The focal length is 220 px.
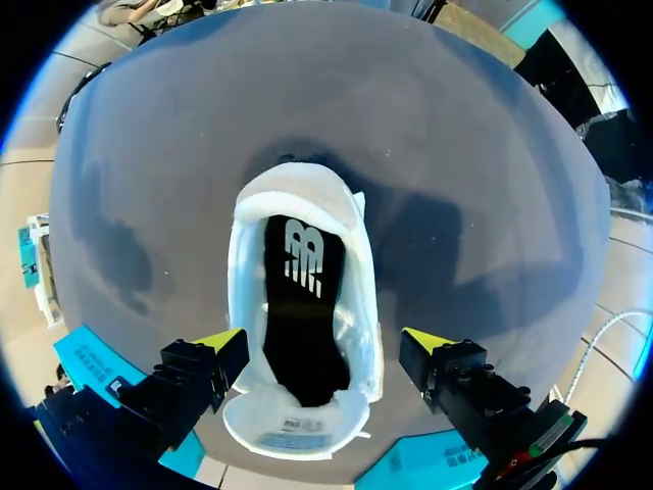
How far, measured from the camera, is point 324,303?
157 millimetres

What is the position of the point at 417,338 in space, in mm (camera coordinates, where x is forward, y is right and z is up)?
(89, 44, -41)

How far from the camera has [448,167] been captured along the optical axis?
0.181 m

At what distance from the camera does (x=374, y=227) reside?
19.5 cm

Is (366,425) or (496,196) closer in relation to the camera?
(496,196)

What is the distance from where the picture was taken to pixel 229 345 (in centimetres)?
8.8

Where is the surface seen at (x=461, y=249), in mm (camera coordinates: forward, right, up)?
(196, 145, 1)

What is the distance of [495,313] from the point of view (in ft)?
0.682

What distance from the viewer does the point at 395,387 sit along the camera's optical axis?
9.04 inches

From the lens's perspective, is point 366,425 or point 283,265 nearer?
point 283,265

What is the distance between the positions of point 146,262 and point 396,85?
0.364 metres

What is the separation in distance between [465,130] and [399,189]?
0.114m

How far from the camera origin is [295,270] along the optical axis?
0.515ft

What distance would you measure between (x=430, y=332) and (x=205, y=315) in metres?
0.262

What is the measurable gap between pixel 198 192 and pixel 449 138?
0.883 feet

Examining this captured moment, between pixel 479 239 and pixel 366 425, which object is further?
pixel 366 425

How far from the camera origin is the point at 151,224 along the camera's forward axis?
0.202 meters
